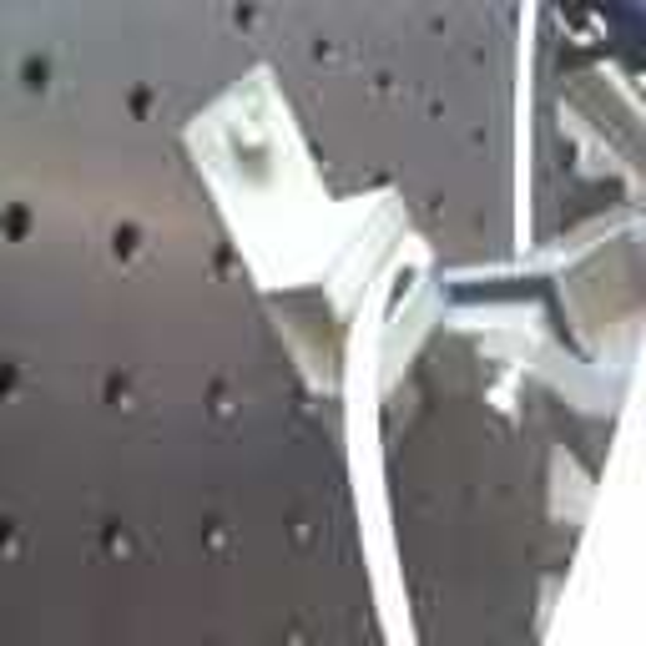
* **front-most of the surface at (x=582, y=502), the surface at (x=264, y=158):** the surface at (x=264, y=158)
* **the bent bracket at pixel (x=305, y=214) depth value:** 135 millimetres
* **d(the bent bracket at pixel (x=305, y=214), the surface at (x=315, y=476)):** 52 millimetres
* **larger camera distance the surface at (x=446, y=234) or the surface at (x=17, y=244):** the surface at (x=446, y=234)
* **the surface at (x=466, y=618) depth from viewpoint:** 183 millimetres
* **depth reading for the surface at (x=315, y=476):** 141 millimetres
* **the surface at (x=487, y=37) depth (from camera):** 192 millimetres
